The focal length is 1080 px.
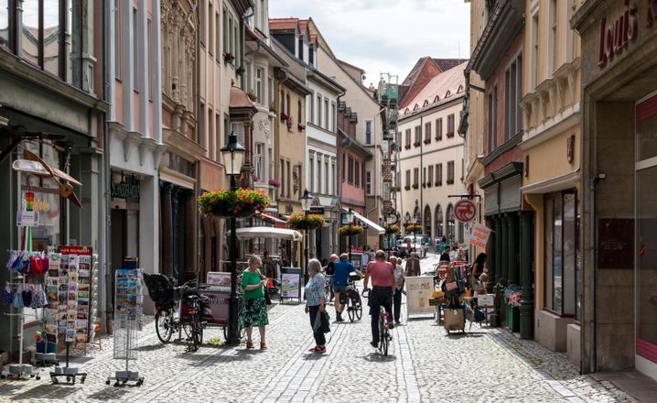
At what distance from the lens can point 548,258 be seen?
61.7ft

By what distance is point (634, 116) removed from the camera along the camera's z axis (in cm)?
1368

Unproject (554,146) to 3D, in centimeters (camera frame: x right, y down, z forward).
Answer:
(359, -88, 1723)

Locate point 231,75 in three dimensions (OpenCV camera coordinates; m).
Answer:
(-3.43, -4.43, 38.19)

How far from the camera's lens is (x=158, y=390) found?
12.7 m

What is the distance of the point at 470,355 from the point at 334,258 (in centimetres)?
1341

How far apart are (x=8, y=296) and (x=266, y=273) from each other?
2133 cm

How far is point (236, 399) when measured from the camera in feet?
39.5

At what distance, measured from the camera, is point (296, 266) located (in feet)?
167

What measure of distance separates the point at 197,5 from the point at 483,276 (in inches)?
507

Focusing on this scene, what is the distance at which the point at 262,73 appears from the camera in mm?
44000

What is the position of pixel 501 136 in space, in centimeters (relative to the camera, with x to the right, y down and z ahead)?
(419, -158, 2620)

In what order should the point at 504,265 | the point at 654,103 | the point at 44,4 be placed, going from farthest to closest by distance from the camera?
the point at 504,265 → the point at 44,4 → the point at 654,103

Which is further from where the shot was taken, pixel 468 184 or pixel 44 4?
pixel 468 184

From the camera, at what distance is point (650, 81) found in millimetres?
12328

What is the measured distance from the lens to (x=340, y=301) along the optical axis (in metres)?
26.4

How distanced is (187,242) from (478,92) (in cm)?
1157

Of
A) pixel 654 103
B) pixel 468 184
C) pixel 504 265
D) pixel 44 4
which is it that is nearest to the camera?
pixel 654 103

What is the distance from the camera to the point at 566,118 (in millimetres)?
15703

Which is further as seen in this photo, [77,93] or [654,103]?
[77,93]

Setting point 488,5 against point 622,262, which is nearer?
point 622,262

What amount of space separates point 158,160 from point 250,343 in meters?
8.08

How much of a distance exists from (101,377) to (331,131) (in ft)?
166
